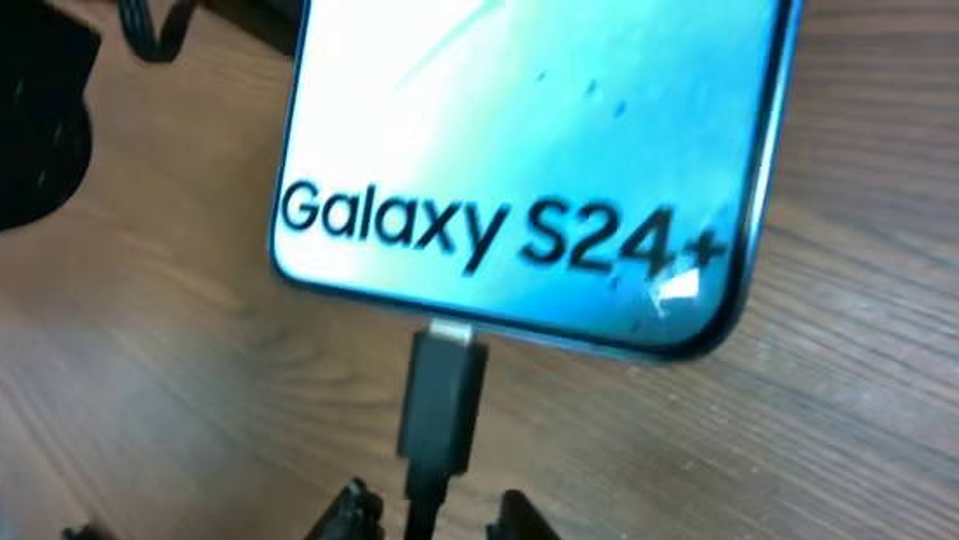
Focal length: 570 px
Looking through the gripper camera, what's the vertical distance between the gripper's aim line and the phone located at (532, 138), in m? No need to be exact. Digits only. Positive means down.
-0.06
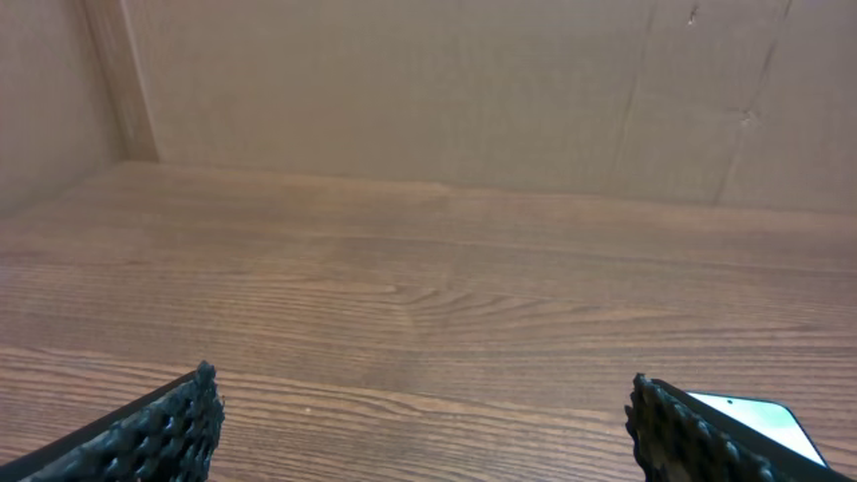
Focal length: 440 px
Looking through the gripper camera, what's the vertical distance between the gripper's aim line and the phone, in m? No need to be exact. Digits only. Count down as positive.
0.15
